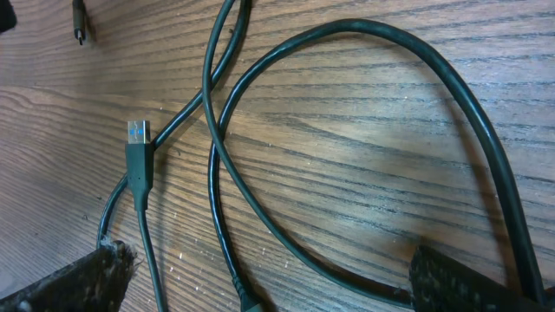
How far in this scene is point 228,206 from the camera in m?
0.145

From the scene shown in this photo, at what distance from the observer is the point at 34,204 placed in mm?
230

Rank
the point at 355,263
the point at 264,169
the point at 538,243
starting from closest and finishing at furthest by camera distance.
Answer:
the point at 538,243, the point at 355,263, the point at 264,169

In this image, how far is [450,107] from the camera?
0.340ft

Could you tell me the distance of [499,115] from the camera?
9.7 centimetres

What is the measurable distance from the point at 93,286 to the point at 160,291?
0.097m

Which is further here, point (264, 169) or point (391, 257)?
point (264, 169)

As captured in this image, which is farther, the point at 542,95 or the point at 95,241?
the point at 95,241

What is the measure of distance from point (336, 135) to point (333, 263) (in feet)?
0.178

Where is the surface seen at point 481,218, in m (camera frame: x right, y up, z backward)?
(0.072, -0.022, -0.097)

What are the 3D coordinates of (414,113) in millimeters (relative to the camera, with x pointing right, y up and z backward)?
(54, 16, -109)

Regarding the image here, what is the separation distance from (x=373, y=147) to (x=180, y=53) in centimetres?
12.4

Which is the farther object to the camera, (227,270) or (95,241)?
(95,241)

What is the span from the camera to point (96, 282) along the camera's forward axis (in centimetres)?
7.5

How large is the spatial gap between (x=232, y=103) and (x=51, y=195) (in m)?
0.182

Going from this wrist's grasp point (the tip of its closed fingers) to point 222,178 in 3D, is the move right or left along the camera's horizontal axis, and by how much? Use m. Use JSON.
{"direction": "left", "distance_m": 0.027}

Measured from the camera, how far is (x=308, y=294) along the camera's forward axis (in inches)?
4.84

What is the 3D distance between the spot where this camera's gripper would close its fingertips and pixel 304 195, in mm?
38

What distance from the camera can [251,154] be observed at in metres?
0.140

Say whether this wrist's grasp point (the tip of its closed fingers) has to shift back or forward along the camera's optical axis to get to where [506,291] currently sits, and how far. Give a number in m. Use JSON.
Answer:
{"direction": "back", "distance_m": 0.031}

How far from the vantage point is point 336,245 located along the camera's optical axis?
119 mm

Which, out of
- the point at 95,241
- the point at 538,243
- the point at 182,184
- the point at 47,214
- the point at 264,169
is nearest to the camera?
the point at 538,243

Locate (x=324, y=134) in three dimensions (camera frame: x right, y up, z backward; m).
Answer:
(0.022, 0.009, -0.124)

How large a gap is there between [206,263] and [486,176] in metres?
0.131

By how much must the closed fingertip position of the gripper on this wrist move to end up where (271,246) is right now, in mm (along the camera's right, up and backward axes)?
(-1, -8, -38)

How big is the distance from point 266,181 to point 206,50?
0.074m

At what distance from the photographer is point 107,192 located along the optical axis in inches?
7.44
